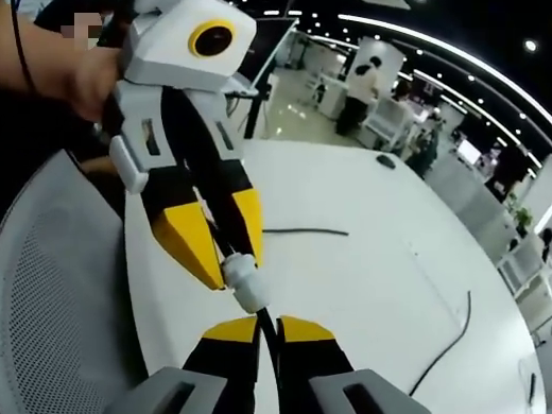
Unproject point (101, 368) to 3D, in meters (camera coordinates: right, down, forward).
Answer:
(-0.185, 0.177, 0.137)

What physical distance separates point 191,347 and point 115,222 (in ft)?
0.754

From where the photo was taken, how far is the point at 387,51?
13.618ft

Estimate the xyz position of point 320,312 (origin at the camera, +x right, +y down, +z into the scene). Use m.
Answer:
(0.069, 0.159, 0.309)

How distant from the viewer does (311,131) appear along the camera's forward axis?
3.261 meters

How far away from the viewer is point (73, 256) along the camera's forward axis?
17.9cm

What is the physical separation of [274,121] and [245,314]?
10.384 feet

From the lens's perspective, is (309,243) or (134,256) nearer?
(134,256)

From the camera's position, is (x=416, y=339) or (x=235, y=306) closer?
(x=235, y=306)

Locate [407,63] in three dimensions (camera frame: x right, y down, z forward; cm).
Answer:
(346.8, -368.9, 418.7)

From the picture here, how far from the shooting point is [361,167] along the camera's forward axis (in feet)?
2.542

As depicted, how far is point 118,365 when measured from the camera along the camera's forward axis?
0.162m

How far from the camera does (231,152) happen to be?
13.5 centimetres

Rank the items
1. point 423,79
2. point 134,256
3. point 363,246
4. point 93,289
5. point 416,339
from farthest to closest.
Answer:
point 423,79 → point 363,246 → point 416,339 → point 134,256 → point 93,289

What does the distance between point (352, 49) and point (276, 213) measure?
6.158m

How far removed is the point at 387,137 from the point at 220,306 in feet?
9.352

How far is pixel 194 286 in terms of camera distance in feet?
0.924

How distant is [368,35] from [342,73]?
1507 mm

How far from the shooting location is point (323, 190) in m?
0.566

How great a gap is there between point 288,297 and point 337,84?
4225 mm

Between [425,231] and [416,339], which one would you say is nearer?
[416,339]

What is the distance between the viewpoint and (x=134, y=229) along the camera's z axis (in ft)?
1.014

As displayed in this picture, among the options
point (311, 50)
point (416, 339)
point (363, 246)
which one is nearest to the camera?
point (416, 339)
